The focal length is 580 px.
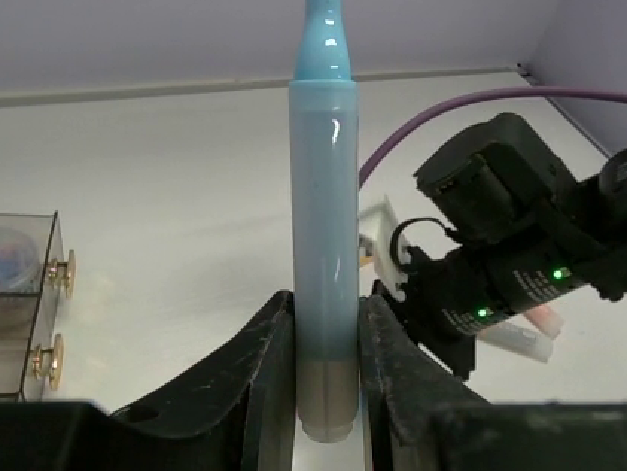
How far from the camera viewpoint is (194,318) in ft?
1.684

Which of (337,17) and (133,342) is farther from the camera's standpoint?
(133,342)

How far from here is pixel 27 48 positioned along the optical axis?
2.136 ft

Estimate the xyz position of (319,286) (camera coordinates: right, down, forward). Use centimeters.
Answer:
(0.1, 1.1, 12.4)

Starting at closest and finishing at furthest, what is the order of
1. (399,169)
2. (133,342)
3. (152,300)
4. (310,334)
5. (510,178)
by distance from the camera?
(310,334)
(510,178)
(133,342)
(152,300)
(399,169)

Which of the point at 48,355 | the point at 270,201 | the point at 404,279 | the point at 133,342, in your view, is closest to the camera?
the point at 404,279

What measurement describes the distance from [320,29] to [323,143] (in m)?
0.023

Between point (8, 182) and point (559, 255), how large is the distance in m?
0.501

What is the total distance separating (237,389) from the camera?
86 millimetres

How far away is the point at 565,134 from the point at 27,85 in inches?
28.84

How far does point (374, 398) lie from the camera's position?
0.083 m

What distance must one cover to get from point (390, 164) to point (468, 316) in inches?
14.45

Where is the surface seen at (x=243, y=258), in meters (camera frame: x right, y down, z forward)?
(-0.067, 0.022, 0.570)

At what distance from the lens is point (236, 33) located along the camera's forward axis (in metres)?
0.744

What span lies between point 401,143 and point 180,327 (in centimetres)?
39.1

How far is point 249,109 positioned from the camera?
0.734 metres

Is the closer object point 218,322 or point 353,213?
point 353,213

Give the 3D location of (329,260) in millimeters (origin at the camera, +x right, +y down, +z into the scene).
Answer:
(4, 5, 123)

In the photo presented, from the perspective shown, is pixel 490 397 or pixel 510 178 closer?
pixel 510 178

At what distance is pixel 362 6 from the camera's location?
79.2cm

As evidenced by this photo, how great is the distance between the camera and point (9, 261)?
456mm

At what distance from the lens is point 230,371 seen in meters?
0.094

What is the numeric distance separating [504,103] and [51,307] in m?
0.705
